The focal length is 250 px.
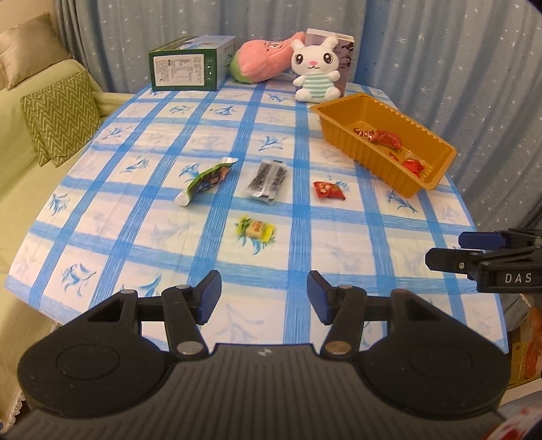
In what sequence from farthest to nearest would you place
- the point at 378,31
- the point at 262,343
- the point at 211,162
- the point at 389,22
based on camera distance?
the point at 378,31 > the point at 389,22 > the point at 211,162 > the point at 262,343

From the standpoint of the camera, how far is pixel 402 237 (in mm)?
348

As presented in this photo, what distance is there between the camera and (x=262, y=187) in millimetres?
370

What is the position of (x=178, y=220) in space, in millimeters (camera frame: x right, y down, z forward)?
(-122, 9, 344)

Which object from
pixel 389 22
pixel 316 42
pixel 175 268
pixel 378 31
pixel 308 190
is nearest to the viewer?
pixel 175 268

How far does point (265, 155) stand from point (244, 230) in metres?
0.181

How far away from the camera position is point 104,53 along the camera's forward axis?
100.3cm

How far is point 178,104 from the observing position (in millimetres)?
573

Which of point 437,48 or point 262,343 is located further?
point 437,48

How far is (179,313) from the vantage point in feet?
0.255

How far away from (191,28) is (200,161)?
0.798 metres

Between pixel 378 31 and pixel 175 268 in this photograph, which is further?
pixel 378 31

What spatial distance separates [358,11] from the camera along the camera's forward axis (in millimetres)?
597

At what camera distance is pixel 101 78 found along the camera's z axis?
1111mm

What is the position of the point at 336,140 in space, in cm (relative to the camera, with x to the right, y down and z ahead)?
(14.0, -14.4, 46.7)

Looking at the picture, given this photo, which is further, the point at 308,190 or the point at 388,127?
the point at 388,127

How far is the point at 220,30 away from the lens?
811 millimetres

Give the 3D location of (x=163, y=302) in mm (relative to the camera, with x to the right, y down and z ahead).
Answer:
(-38, 33, 85)

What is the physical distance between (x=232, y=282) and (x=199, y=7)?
40.02 inches

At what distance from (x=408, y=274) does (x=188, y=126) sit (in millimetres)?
497

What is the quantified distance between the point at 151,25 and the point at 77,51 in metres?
0.585

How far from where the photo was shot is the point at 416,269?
0.310m

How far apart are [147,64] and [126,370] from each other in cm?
139.6
